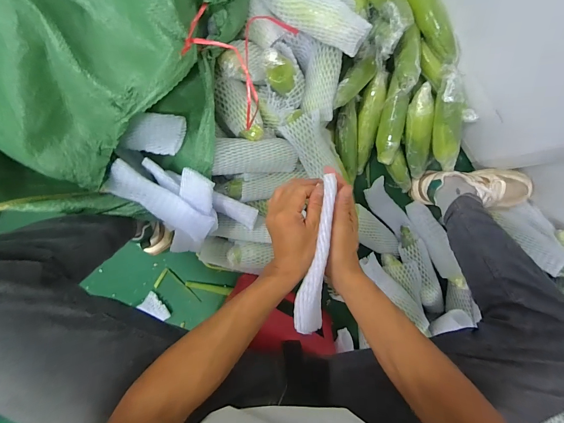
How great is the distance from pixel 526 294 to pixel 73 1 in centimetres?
83.0

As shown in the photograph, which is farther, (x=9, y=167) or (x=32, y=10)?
(x=9, y=167)

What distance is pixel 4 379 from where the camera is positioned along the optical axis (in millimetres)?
294

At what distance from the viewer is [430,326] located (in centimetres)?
69.3

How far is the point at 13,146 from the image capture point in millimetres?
495

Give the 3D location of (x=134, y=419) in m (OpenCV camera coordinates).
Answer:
(-0.155, 0.219, 0.308)

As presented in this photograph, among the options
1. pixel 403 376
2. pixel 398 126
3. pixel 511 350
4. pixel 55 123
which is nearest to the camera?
pixel 403 376

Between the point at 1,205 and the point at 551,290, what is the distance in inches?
37.14

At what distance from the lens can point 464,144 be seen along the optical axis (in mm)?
797

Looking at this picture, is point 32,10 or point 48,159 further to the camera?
point 48,159

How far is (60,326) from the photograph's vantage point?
12.99 inches

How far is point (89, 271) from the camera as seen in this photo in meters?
0.484

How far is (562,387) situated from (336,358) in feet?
0.982

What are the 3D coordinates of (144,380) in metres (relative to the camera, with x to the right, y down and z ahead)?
(-0.160, 0.197, 0.340)

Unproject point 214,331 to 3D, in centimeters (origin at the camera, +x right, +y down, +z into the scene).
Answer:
(-8.4, 14.9, 36.3)

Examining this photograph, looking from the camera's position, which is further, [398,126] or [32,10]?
[398,126]

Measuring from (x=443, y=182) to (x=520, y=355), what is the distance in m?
0.414

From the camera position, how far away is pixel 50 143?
1.620 feet

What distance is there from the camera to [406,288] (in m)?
0.741

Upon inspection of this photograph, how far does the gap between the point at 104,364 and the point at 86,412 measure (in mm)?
51

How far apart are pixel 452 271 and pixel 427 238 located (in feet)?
0.328

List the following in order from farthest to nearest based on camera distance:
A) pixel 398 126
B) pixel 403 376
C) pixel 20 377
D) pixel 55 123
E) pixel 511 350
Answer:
1. pixel 398 126
2. pixel 55 123
3. pixel 511 350
4. pixel 403 376
5. pixel 20 377

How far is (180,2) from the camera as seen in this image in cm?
40.6
